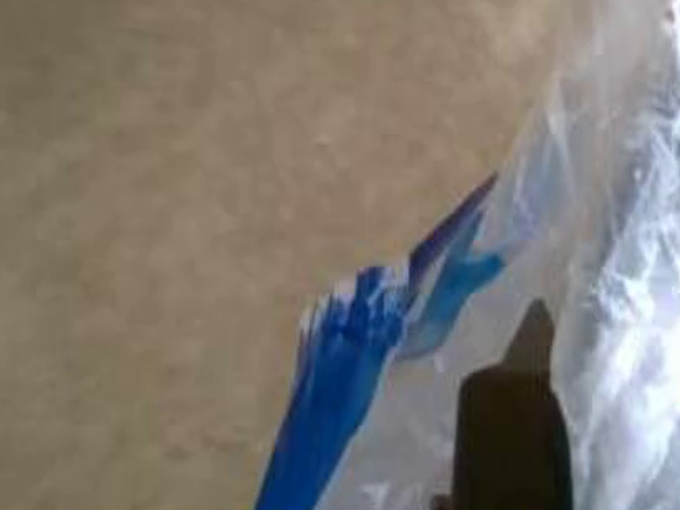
Estimate how far from the lens the surface at (305, 212) is. (Unit: cm) Answer in a sentence. The surface at (305, 212) lies at roughly 54.8 centimeters from the camera.
Give me the range from the camera to the surface at (215, 28). (Unit: cm) Answer in a sentence. Measured from the camera, the surface at (215, 28) is 58.3 centimeters away.
Estimate how far from the lens the surface at (176, 55) is. (Unit: cm) Tell me briefly. The scene depth at the surface at (176, 55) is 56.5 centimeters.
How far away from the viewer does the surface at (204, 60) sit, in cm? Answer in a sentence. The distance from the camera to the surface at (204, 60) is 57.1 centimeters.
